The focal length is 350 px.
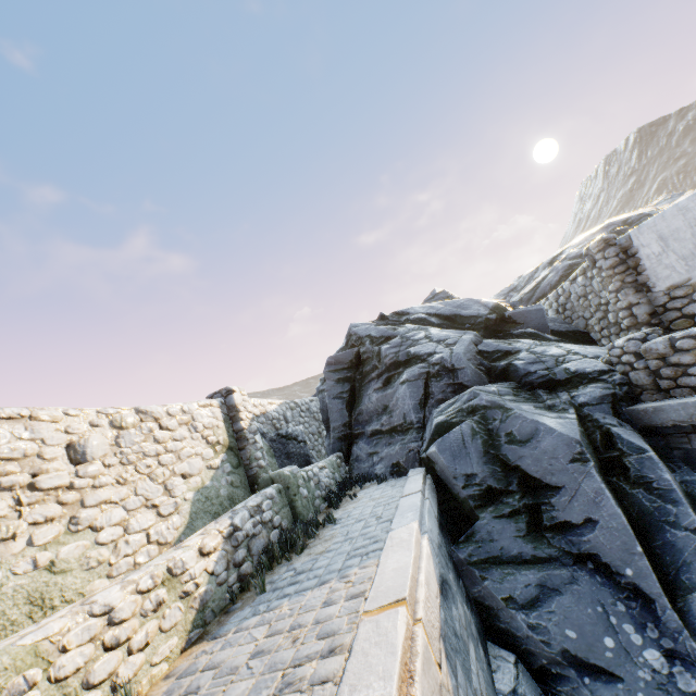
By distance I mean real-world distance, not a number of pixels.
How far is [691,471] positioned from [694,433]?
656 millimetres

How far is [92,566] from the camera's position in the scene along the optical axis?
151 inches

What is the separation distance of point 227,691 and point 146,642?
1.14 metres

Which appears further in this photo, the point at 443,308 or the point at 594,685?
the point at 443,308

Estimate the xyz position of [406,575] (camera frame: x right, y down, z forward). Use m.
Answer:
(0.50, 1.98, 3.02)

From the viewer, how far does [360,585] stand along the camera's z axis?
3.47m

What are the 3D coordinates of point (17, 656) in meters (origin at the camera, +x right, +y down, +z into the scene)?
(-2.25, 2.11, 2.38)

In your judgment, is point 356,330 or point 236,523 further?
point 356,330

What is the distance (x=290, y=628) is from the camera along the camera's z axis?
10.4 ft

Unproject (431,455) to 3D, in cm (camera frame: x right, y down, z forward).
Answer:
(163, 210, 682)

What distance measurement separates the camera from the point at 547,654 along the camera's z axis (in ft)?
16.0

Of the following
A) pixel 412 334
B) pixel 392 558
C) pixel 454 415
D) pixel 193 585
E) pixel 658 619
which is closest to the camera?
pixel 392 558

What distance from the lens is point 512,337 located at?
9312 millimetres

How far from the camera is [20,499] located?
3.47 metres

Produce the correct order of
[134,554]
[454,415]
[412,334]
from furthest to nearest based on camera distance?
[412,334], [454,415], [134,554]

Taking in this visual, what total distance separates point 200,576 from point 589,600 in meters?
5.39

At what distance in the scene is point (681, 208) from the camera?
5.81 metres

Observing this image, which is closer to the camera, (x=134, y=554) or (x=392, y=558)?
(x=392, y=558)

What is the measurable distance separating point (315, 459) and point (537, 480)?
597 centimetres

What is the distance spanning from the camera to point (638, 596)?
16.1ft

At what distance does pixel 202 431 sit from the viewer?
6430 mm

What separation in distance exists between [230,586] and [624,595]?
5498mm

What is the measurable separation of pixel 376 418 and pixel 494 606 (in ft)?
16.2
